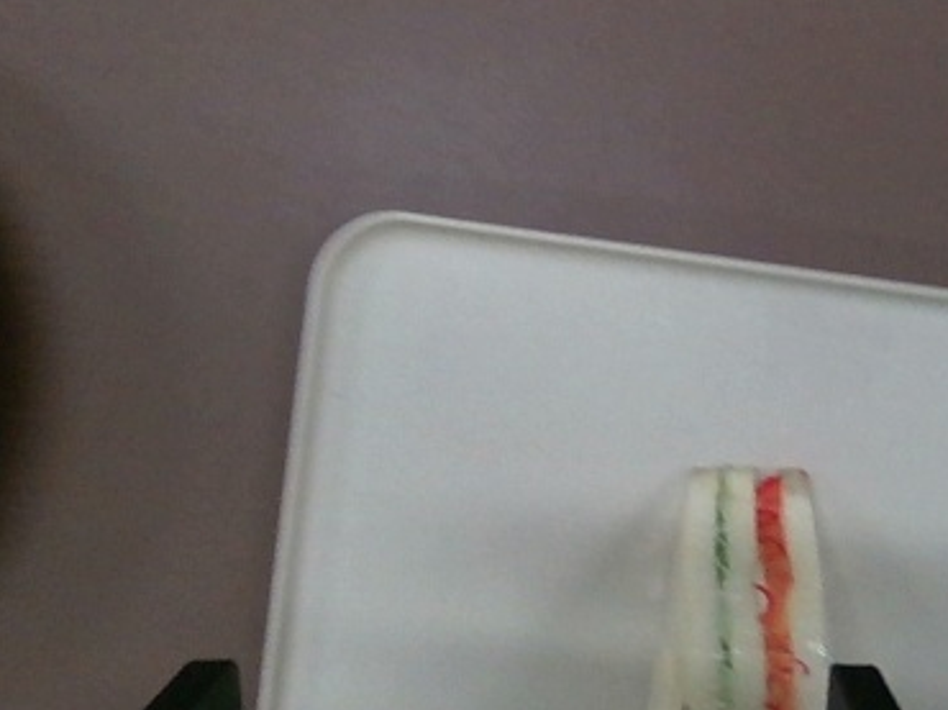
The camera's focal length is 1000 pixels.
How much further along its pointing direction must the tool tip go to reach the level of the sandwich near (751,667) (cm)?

18.8 cm

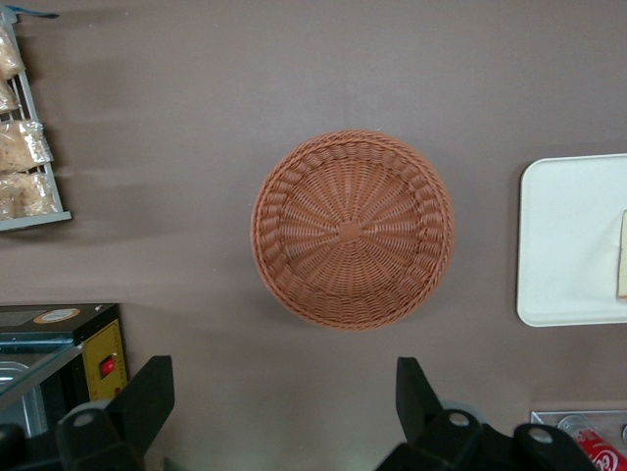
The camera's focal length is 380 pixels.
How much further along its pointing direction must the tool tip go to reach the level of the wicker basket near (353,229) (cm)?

43.1 cm

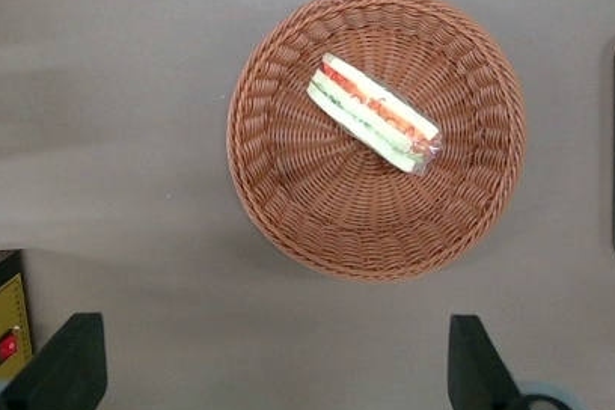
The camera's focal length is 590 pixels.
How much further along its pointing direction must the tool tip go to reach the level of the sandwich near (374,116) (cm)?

36.6 cm

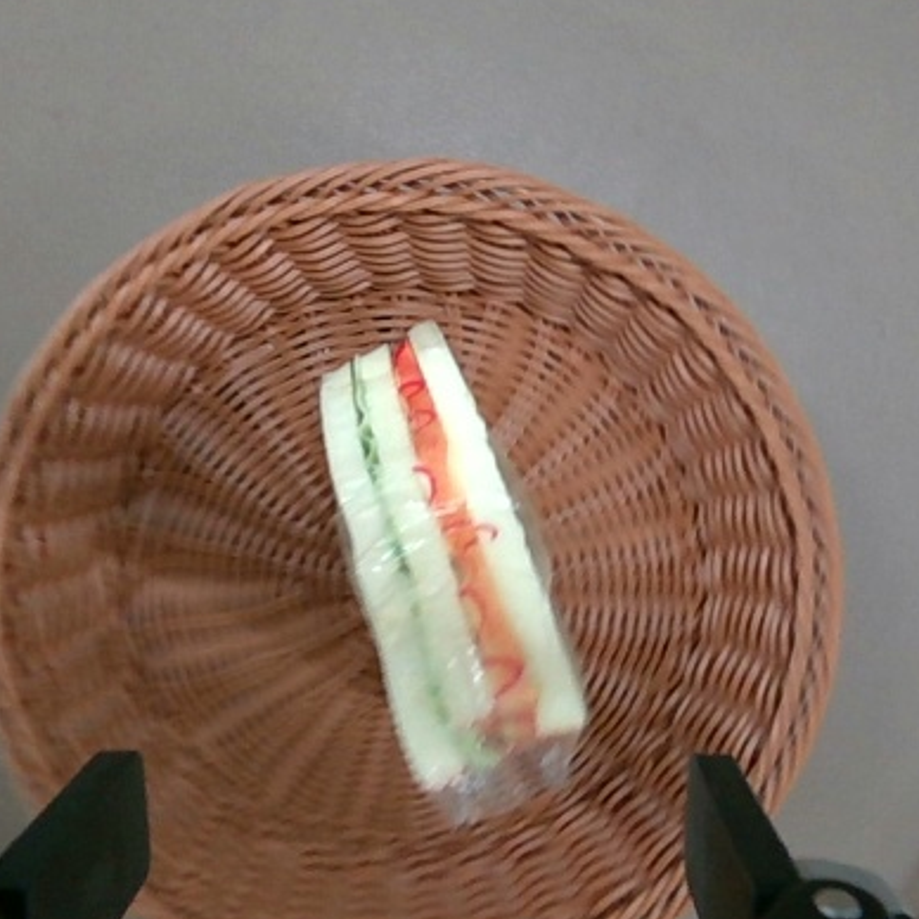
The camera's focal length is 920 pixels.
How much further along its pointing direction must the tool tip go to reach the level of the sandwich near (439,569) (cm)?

9.6 cm

